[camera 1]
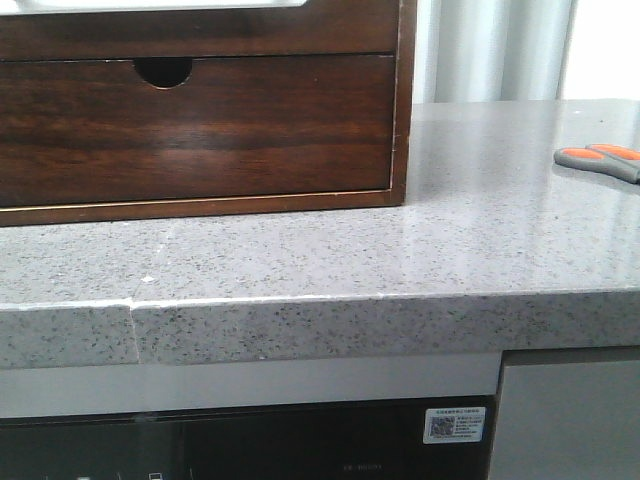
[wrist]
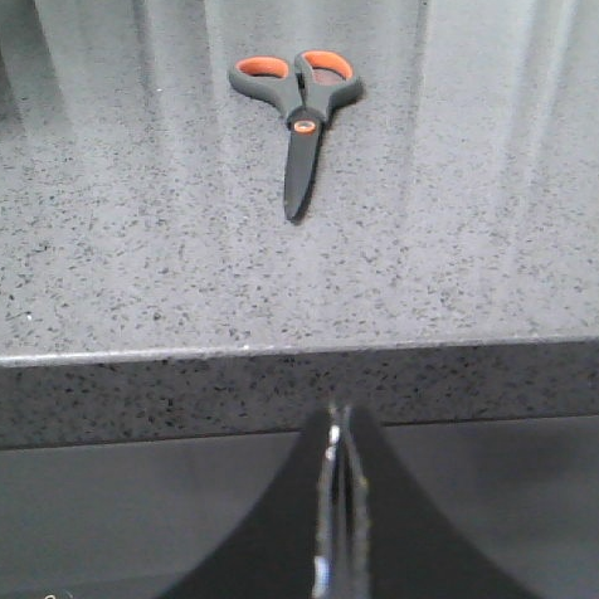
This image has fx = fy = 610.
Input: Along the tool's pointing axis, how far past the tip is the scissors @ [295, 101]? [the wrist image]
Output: 0.261m
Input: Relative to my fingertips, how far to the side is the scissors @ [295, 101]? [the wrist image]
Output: Left: 0.022m
